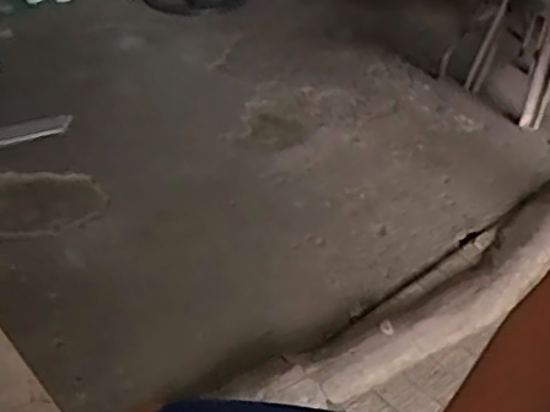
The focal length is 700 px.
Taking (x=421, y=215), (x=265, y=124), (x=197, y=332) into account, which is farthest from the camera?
(x=265, y=124)

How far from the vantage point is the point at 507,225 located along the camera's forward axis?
208.5cm

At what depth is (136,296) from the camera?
1.76 m

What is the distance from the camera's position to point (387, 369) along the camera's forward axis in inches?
64.10

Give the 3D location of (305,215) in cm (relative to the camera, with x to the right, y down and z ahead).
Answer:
(8.9, 2.8, 209.5)

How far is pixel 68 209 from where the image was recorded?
2043mm

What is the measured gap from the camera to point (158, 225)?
78.54 inches

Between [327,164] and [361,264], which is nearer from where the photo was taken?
[361,264]

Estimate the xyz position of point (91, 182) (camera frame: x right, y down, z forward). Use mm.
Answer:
(-560, -73, 2099)

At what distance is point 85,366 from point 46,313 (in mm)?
187

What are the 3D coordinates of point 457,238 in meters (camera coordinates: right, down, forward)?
(0.534, 0.096, 2.089)

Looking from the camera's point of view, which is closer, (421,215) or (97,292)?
(97,292)

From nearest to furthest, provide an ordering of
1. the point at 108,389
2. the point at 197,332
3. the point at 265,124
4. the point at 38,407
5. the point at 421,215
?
the point at 38,407
the point at 108,389
the point at 197,332
the point at 421,215
the point at 265,124

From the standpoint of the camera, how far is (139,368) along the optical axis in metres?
1.60

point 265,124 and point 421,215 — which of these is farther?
point 265,124

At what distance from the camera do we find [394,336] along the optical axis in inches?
65.92

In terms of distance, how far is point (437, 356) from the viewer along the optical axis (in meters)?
1.67

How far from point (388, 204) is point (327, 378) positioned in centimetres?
75.7

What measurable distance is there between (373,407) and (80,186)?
1.14m

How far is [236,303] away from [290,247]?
0.30 m

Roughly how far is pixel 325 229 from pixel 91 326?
74.7cm

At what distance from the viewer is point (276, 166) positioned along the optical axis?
224.6 cm

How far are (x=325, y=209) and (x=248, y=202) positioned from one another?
23.5cm
